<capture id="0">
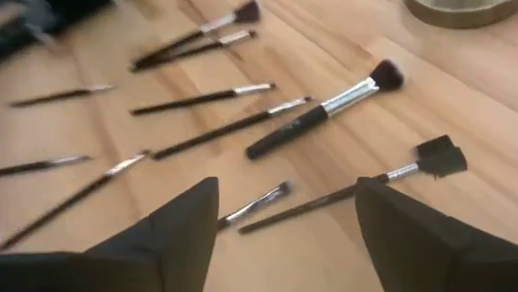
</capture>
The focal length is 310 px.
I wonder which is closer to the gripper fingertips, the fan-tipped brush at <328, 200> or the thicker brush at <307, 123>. The fan-tipped brush.
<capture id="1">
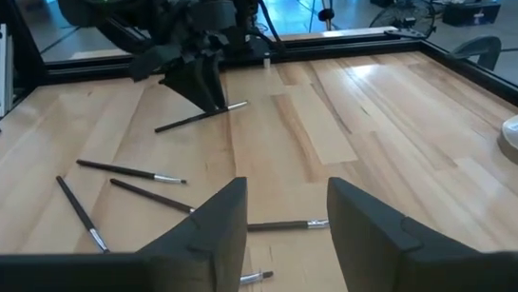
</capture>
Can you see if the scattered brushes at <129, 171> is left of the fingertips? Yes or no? Yes.
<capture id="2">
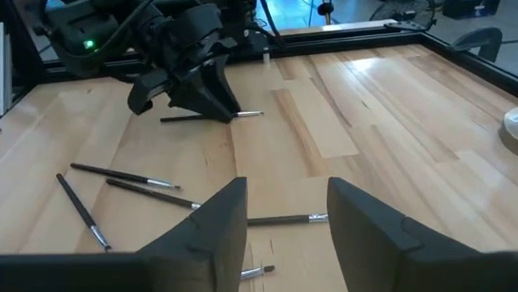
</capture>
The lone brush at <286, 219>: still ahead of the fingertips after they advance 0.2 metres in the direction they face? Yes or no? No.
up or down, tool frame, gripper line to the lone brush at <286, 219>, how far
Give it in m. Down 0.101 metres.
